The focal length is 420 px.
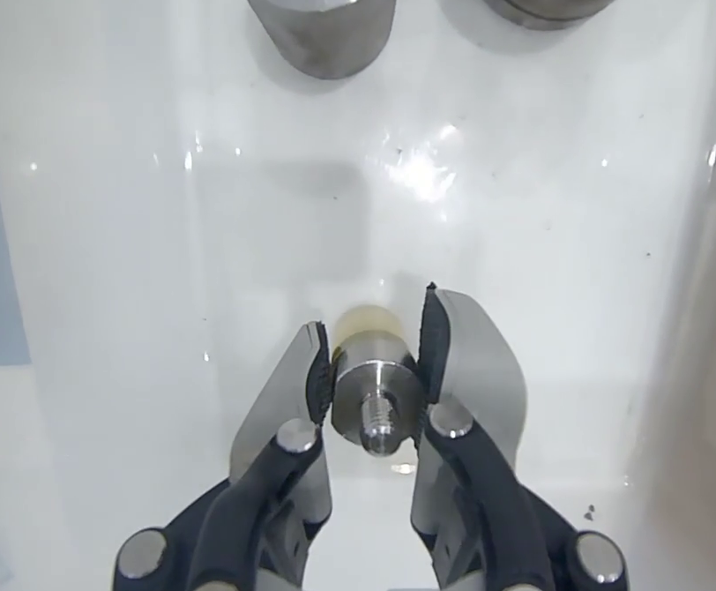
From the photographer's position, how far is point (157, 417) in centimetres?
16.1

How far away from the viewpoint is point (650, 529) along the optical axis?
5.97 inches

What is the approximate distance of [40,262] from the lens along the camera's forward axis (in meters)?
0.148

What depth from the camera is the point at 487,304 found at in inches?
5.78

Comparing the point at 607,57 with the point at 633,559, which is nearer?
the point at 607,57

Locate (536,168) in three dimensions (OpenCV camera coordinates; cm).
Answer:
(5.7, -4.1, 13.6)

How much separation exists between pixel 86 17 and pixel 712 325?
0.720 feet

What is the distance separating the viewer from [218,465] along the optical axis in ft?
0.546

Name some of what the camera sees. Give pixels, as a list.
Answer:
- small metal stud (365,399)

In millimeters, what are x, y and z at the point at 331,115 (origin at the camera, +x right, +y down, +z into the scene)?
(-9, -56, 135)

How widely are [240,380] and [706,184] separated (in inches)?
6.97

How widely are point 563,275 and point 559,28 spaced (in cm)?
7.7

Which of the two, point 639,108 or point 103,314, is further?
point 103,314

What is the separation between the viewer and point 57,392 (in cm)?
16.0

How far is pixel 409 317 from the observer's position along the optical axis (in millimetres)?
149

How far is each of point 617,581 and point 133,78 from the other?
0.172 m

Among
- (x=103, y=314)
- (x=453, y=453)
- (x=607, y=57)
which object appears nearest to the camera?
(x=453, y=453)

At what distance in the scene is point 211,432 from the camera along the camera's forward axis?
16.3cm
